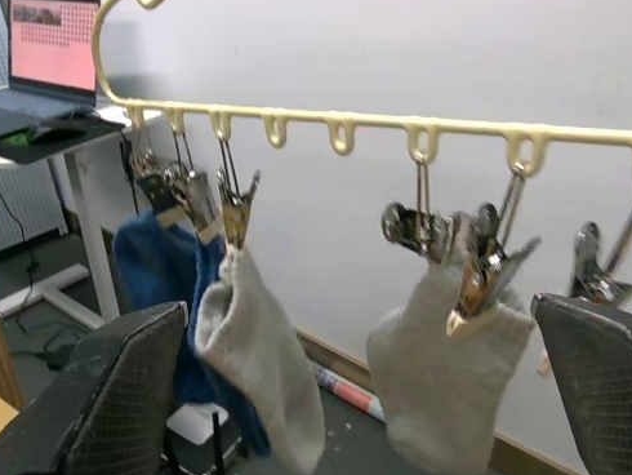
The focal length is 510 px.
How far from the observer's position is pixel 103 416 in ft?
0.218

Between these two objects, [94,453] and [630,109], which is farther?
[630,109]

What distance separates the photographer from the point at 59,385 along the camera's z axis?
0.069m

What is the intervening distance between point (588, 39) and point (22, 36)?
4.387 feet

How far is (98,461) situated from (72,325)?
1.520 meters

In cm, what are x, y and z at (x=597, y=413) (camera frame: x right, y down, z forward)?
(4.7, 2.9, 8.3)

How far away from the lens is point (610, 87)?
702 millimetres

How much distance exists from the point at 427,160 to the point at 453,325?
75 mm

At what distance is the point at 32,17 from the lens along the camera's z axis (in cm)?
129.4

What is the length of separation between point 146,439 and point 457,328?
159 millimetres

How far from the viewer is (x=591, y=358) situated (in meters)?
0.086

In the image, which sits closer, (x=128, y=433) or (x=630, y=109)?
(x=128, y=433)

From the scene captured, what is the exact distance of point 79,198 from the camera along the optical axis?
1132 mm

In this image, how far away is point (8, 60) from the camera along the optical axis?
55.16 inches

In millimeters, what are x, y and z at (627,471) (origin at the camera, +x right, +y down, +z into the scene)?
(47, 35, 74)

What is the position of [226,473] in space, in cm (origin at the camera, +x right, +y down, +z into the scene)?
(-18.1, 47.5, 99.8)

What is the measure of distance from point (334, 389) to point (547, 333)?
3.744 ft

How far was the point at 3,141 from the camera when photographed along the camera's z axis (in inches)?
39.73

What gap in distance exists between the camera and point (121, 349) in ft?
0.249

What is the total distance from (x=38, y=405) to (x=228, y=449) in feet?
3.334
